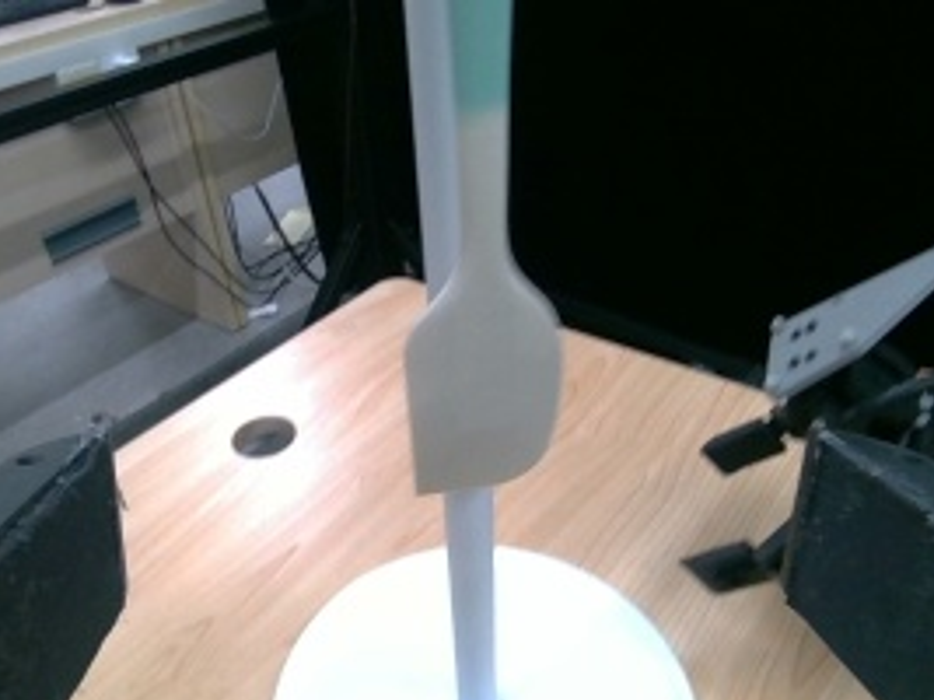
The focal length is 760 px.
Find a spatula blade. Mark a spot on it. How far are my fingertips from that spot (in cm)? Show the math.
Where the fingertips would meet: pixel (435, 470), depth ≈ 11.4 cm
Spatula blade: pixel (484, 376), depth ≈ 22.2 cm
Forward = object depth - fingertip depth = 22.2 - 11.4 = 10.8 cm
Right of the fingertips ≈ 2.3 cm
Down from the fingertips ≈ -2.0 cm
Straight-line distance = sqrt(forward^2 + right^2 + down^2) = sqrt(10.8^2 + 2.3^2 + (-2.0)^2) = 11.2 cm
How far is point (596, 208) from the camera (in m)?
1.410
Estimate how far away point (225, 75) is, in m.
1.564
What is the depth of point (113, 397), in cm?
166.6
